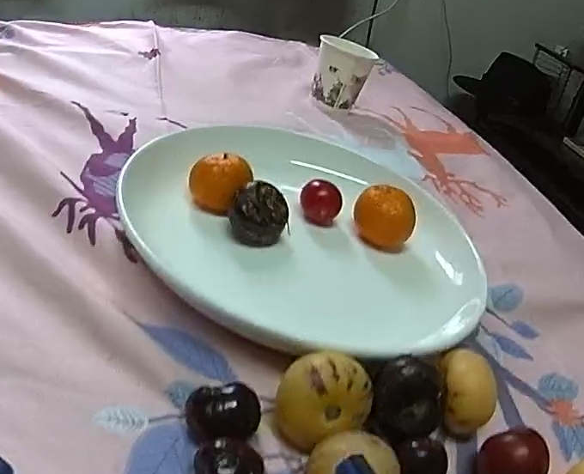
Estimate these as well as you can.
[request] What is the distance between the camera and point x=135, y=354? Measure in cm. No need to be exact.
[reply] 25 cm
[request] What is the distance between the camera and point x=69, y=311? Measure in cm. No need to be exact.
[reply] 26 cm
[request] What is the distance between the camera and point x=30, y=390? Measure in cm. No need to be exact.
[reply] 22 cm
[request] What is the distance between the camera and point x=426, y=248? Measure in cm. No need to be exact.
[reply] 40 cm
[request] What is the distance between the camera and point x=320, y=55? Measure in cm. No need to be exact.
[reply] 60 cm
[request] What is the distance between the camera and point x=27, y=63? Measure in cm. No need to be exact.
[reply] 55 cm
